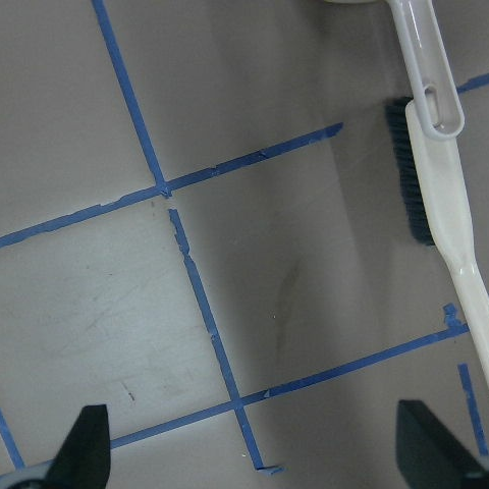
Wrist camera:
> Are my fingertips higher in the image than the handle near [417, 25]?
No.
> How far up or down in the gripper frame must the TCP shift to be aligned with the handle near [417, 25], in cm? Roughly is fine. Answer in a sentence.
The up/down move of the end effector in its own frame that lines it up with the handle near [417, 25] is 21cm up.
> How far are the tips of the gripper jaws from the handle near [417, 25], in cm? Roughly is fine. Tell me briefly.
Straight-line range from the fingertips to the handle near [417, 25]: 37cm.
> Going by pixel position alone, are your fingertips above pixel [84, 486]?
Yes.
